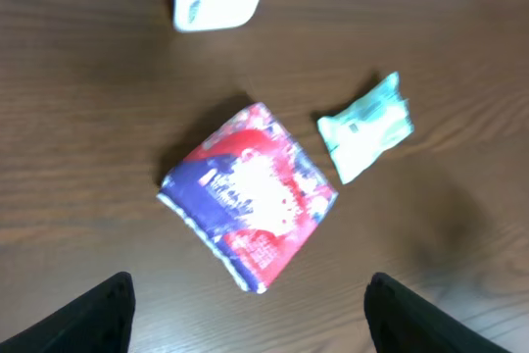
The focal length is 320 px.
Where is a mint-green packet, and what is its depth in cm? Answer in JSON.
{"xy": [360, 132], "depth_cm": 35.5}
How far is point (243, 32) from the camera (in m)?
0.359
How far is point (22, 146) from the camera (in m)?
0.272
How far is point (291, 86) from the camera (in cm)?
37.2
